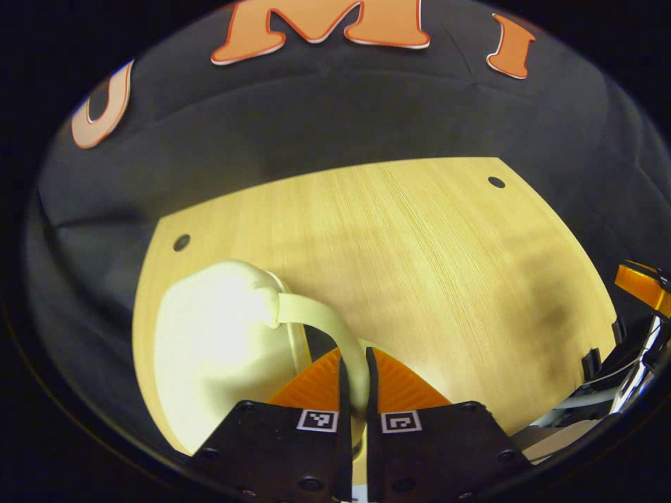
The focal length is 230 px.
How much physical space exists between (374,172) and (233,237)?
37.9 cm

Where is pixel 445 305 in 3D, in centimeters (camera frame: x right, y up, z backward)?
(15.7, -8.9, -28.5)

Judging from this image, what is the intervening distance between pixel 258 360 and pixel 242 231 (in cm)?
37.5

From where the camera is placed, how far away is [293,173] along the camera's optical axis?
502mm

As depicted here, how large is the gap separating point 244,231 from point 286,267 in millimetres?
157

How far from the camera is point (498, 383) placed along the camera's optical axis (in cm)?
18.0

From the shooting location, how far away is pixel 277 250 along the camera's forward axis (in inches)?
16.54

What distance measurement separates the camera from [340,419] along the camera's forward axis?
2.43 inches

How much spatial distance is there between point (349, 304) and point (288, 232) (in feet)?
0.69

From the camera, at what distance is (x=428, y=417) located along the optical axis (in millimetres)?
56

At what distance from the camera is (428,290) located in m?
0.31

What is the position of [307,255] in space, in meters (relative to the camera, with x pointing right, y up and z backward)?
(-0.050, -0.008, -0.402)

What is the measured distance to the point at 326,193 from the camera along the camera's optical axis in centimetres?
50.1

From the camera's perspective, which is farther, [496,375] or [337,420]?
[496,375]

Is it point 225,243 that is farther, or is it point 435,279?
point 225,243

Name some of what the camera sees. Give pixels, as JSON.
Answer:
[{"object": "small pale cream suitcase", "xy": [213, 349]}]

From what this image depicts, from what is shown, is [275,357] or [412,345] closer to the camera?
[275,357]

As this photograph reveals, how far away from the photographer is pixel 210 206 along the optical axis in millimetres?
544
